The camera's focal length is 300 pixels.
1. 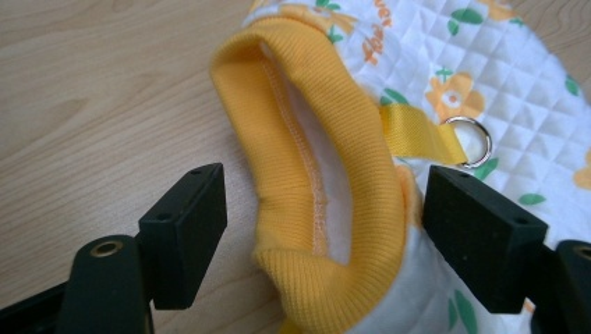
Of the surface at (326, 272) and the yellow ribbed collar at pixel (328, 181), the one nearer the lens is the surface at (326, 272).
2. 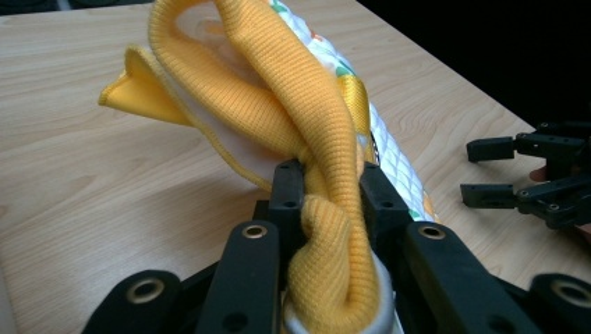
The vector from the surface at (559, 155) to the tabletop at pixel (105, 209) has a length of 14 in.
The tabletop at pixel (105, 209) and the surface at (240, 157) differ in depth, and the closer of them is the surface at (240, 157).
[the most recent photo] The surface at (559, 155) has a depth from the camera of 10 in.
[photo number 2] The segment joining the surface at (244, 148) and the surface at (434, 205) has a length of 8 in.
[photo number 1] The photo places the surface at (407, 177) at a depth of 4 in.
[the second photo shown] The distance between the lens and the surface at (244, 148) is 5 in.
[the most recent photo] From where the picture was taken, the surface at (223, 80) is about 4 in away.
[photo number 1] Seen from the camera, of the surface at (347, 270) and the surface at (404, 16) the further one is the surface at (404, 16).
